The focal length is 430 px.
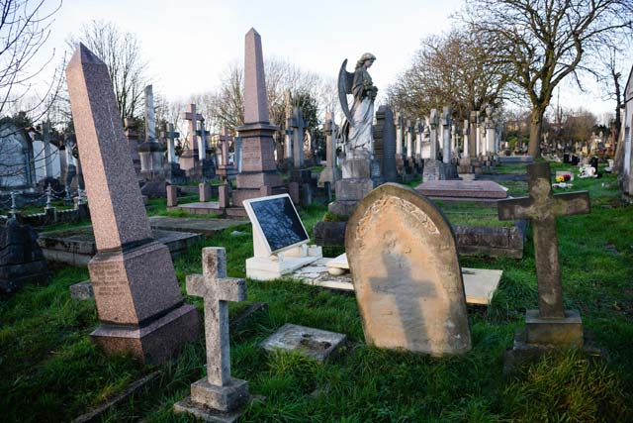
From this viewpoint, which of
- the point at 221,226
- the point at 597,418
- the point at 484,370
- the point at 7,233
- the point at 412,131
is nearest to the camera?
the point at 597,418

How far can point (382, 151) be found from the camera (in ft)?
41.8

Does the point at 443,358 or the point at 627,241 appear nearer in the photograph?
the point at 443,358

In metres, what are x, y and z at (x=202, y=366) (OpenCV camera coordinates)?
(-0.87, 1.18, 3.31)

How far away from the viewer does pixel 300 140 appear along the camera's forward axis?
17875mm

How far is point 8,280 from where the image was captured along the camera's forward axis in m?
5.52

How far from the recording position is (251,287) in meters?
5.29

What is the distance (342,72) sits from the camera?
982 centimetres

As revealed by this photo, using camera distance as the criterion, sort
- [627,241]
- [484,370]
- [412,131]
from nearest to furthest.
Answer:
[484,370] → [627,241] → [412,131]

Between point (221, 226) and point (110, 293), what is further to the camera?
point (221, 226)

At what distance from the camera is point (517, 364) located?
291 centimetres

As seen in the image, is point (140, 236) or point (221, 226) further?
point (221, 226)

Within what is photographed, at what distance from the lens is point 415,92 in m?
34.3

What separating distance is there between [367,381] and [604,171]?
969 inches

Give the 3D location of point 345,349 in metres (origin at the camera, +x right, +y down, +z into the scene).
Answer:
(0.24, 1.13, 3.56)

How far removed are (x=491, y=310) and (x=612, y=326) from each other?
1037mm

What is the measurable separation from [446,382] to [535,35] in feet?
88.3

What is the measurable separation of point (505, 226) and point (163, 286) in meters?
5.34

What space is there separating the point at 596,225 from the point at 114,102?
9513 mm

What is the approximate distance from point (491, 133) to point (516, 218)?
3300cm

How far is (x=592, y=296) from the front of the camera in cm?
500

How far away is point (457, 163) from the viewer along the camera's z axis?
76.4 ft

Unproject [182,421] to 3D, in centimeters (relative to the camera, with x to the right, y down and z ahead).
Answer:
(-79, 124, 257)
